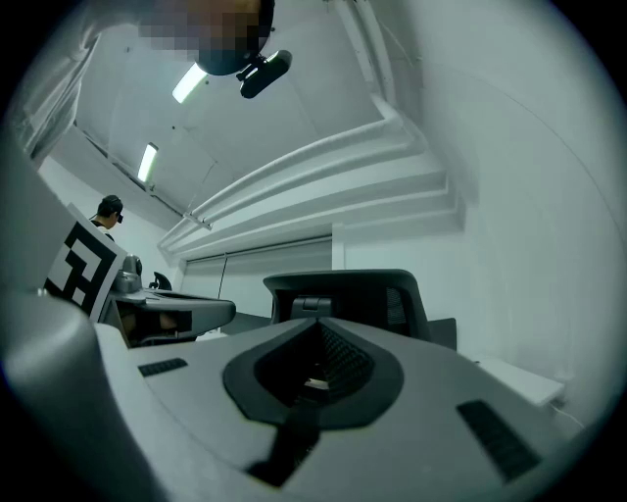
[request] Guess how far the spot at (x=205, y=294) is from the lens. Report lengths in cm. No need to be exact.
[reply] Roughly 193 centimeters.
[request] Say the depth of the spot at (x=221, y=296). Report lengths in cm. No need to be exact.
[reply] Roughly 174 centimeters.
